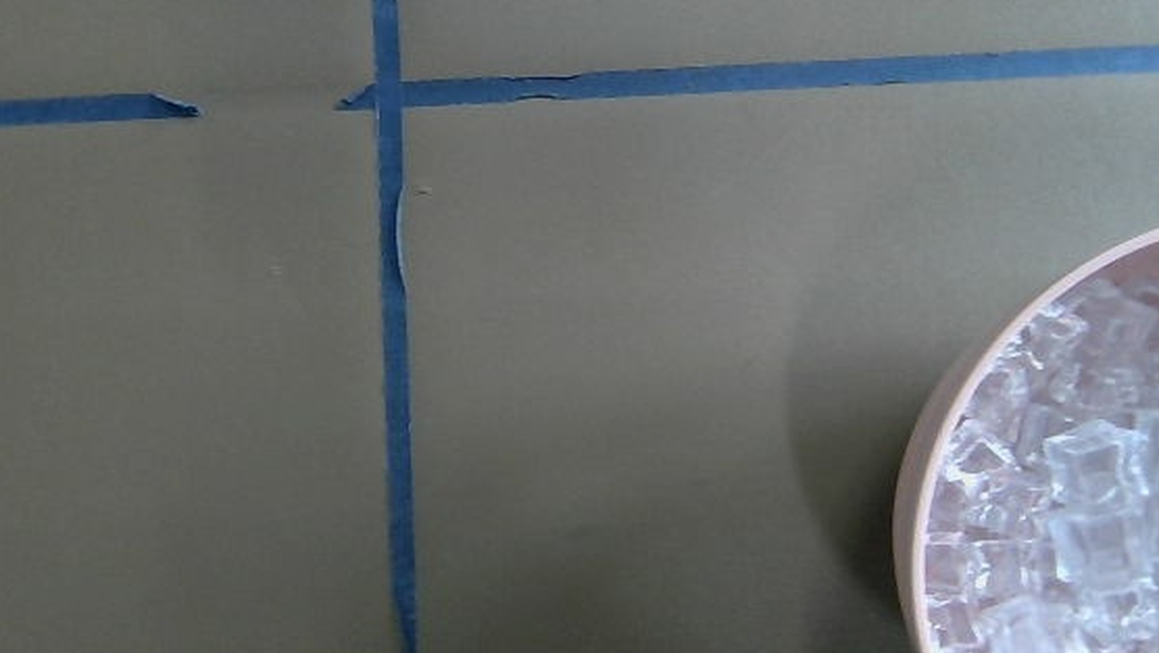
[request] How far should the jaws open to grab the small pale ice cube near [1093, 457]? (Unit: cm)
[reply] roughly 3.0 cm
